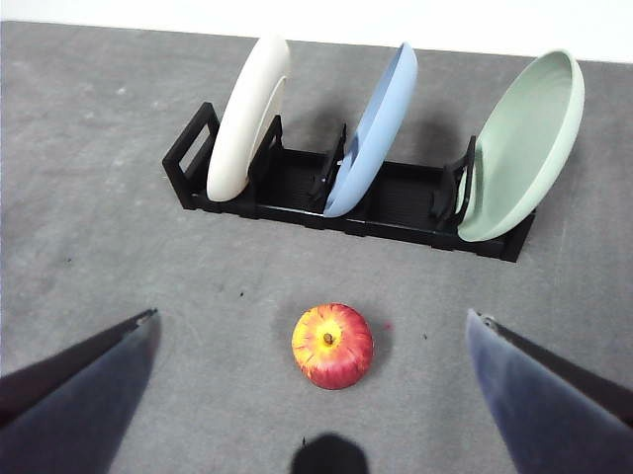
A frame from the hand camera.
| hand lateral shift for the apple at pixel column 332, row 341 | 0.8 centimeters to the right |
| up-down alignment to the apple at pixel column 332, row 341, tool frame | 14.8 centimeters down |
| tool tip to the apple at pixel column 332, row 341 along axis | 20.5 centimeters |
